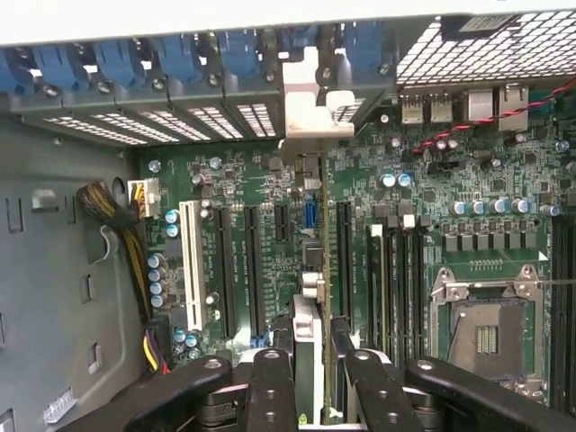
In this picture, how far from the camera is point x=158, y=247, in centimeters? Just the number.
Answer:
24.3
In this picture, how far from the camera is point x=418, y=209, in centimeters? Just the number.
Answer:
23.6
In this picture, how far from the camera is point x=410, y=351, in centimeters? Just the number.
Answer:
24.1
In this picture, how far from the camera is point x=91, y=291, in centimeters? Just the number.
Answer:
18.8
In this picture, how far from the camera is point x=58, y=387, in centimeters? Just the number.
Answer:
16.2
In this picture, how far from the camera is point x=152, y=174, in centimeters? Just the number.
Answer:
24.0
